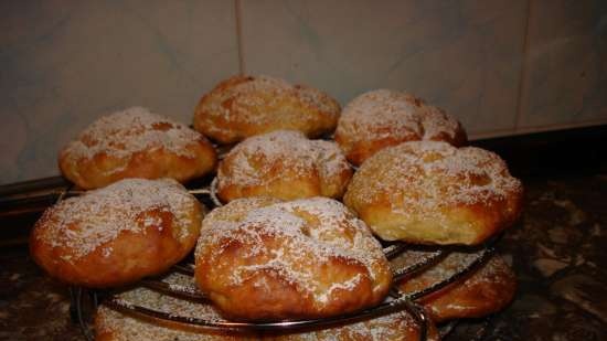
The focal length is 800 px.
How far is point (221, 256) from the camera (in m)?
0.377
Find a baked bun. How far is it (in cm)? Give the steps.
Pixel: (288, 259)
Edge pixels: (195, 253), (387, 266)
Apparent size = sqrt((387 - 195)**2 + (266 - 253)**2) = 192 px
Actual size ~ 9.0 cm
Distance = focal length * actual size / apparent size = 800 * 9.0 / 192 = 37.5 cm
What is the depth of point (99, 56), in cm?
54.2
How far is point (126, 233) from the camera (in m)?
0.402
